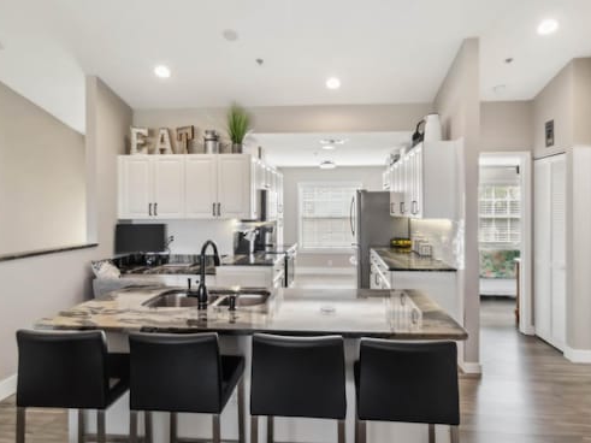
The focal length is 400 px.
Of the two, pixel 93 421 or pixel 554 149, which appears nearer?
pixel 93 421

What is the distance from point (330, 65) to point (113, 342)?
327cm

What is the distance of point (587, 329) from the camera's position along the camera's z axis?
3.73m

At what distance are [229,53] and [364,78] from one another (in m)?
1.48

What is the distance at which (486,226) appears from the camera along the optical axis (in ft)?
21.4

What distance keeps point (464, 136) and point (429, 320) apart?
6.93ft

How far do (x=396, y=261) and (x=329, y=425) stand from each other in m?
2.45

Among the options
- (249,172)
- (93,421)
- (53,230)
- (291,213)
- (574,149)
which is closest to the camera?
(93,421)

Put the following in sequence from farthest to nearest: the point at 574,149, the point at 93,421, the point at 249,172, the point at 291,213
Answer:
the point at 291,213 > the point at 249,172 > the point at 574,149 > the point at 93,421

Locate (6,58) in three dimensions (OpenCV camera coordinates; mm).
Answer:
(-2985, -1692, 4226)

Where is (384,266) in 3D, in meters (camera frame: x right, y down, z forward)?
(0.96, 0.48, 4.19)

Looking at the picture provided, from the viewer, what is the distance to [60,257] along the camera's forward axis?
3981 mm

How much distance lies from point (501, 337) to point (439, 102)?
283 cm

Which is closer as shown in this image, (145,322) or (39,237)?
(145,322)

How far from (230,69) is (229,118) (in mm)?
837

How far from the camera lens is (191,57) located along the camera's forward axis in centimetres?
410

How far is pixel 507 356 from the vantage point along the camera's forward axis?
12.8ft

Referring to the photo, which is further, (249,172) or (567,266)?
(249,172)

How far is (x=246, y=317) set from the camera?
2.12m

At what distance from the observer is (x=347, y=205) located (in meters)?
8.91

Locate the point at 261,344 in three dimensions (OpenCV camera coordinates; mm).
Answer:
(-146, 545, 1765)

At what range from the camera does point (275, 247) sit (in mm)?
6342

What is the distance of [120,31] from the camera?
3.74 metres
